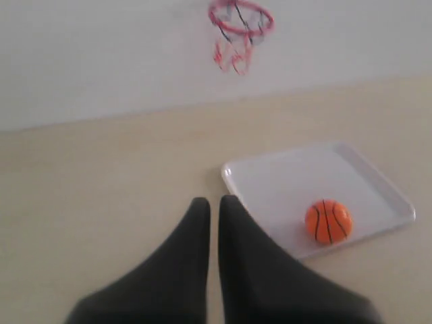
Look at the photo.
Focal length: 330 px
1. Compared with the jaws, is the orange ball at 329,220 on the left or the right?
right
